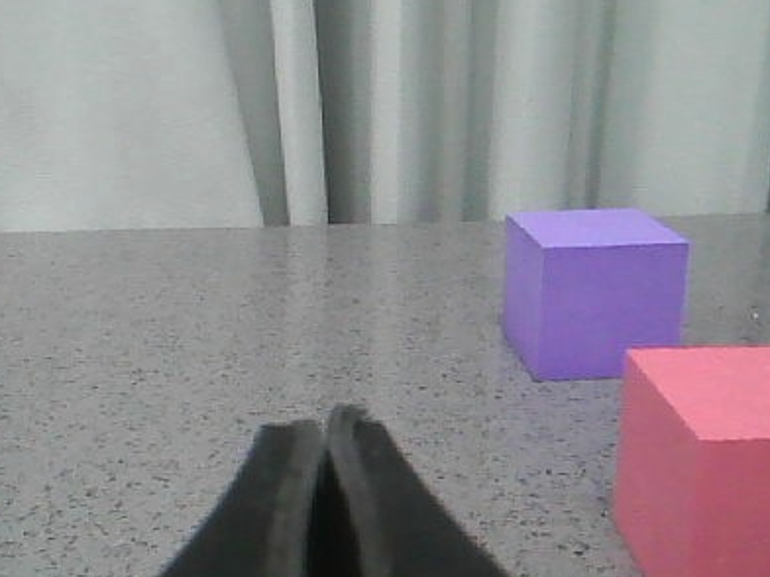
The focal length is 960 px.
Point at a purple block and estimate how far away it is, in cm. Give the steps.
Position in the image: (596, 277)
Endpoints: (505, 293), (684, 293)
Span in the image = 684 - 505 = 179 px
Real span: about 7.8 cm
Distance = focal length * real span / span in the image = 960 * 7.8 / 179 = 41.8 cm
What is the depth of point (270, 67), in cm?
65.2
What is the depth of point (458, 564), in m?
0.08
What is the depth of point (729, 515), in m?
0.24
